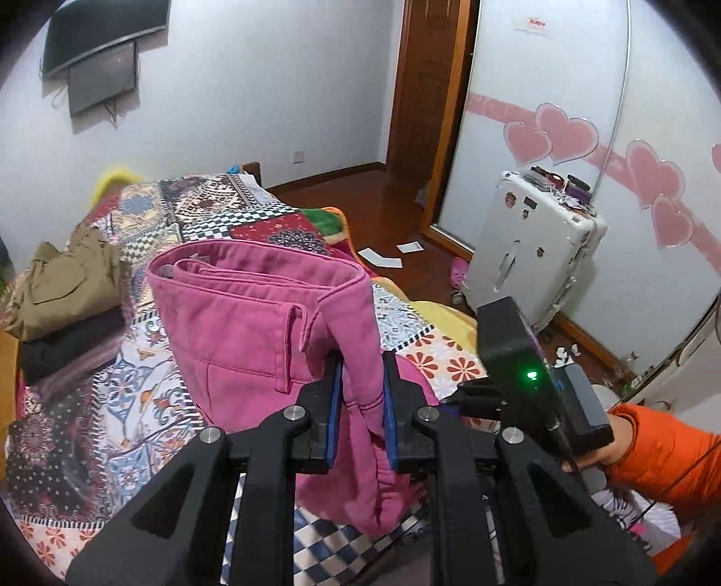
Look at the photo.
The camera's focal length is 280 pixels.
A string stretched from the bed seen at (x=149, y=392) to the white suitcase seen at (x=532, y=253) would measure 38.2 inches.
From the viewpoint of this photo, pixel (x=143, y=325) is 12.5 inches away.
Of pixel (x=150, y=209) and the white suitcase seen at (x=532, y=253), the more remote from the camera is the white suitcase seen at (x=532, y=253).
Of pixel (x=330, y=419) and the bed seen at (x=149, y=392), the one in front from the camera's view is pixel (x=330, y=419).
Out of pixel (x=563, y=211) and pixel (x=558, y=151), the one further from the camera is pixel (x=558, y=151).
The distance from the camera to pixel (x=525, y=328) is 4.8 inches.
